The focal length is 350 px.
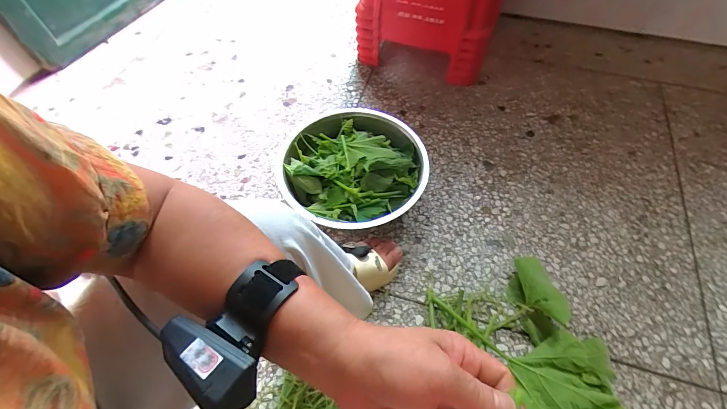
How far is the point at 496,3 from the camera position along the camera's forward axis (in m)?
0.870

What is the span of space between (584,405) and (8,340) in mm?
739

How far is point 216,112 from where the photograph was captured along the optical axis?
0.985 metres

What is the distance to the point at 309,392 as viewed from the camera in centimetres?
60.5

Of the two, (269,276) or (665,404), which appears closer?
(269,276)

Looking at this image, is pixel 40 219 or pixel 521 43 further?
pixel 521 43

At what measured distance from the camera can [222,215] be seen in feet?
0.846

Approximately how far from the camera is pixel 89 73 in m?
1.053

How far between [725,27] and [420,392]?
1.578 metres

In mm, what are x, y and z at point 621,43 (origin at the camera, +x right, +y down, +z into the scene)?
(821, -513, 1103)

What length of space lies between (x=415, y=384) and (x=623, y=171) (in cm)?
94.5

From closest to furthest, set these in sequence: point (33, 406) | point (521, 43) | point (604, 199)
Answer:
point (33, 406) < point (604, 199) < point (521, 43)

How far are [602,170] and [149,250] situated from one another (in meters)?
0.995

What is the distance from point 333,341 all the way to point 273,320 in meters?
0.041

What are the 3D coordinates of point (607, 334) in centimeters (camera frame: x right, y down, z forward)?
(47.5, 25.4, 67.5)

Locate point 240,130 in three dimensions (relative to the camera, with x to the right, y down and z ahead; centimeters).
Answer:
(-33.5, -19.9, 94.0)

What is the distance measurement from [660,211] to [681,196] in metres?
0.078

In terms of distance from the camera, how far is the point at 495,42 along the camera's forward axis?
112.2 centimetres

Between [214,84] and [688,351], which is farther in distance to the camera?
[214,84]

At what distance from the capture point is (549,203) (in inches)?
32.78

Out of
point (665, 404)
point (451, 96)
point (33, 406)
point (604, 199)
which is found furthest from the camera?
point (451, 96)

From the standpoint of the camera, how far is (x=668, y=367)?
0.641 metres

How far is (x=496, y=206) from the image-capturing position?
2.729ft
